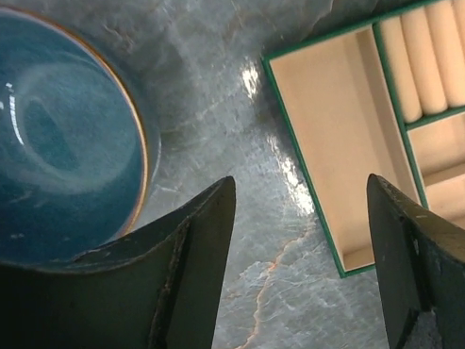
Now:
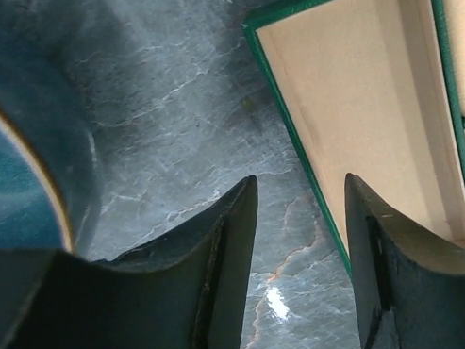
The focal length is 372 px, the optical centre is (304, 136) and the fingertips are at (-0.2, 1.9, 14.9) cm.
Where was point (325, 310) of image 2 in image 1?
[315, 303]
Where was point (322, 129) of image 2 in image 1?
[311, 136]
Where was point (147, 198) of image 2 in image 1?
[182, 190]
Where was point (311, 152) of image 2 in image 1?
[304, 154]
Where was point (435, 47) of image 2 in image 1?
[381, 75]
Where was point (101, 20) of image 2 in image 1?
[170, 58]
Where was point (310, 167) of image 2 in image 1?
[305, 166]
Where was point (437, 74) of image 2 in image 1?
[385, 93]
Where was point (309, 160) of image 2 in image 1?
[305, 161]
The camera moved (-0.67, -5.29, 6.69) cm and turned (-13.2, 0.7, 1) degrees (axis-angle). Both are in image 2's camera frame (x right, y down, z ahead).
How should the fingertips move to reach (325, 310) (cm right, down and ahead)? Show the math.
Match in image 1: (315, 303)
Lens distortion: small
Corrected for the turn = (315, 303) rotated by (13.2, -0.7, -1) degrees = (312, 208)
Disparity in y = 208 - 310 = -102 px
Pixels from centre = 208 - 136 = 72 px
Depth = (focal length * move down - pixels from centre * move ahead) / disparity = (372 * (-5.29) - 72 * 6.69) / (-102) = (-1967.88 - 481.68) / (-102) = -2449.56 / (-102) = 24.0 cm
Right of the camera: about 1.4 cm
Down from the camera: about 11.4 cm
From the fingertips = (right, down, depth) - fingertips = (1.4, 11.4, 24.0) - (-0.2, 1.9, 14.9) = (1.6, 9.5, 9.1) cm
Between the fingers? no
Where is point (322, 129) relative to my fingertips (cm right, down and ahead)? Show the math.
Match in image 1: (311, 136)
Lens distortion: small
Corrected for the turn = (311, 136) rotated by (13.2, -0.7, -1) degrees = (306, 49)
Disparity in y = 49 - 129 = -80 px
Pixels from centre = 49 - 136 = -87 px
Depth = (focal length * move down - pixels from centre * move ahead) / disparity = (372 * (-5.29) - (-87) * 6.69) / (-80) = (-1967.88 - (-582.03)) / (-80) = -1385.85 / (-80) = 17.3 cm
Right of the camera = (x - centre x) * depth / focal length = (322 - 304) * 17.3 / 372 = 0.8 cm
Down from the camera = (y - centre y) * depth / focal length = (129 - 136) * 17.3 / 372 = -0.3 cm
From the fingertips = (right, down, depth) - fingertips = (0.8, -0.3, 17.3) - (-0.2, 1.9, 14.9) = (1.0, -2.2, 2.4) cm
Between the fingers? no
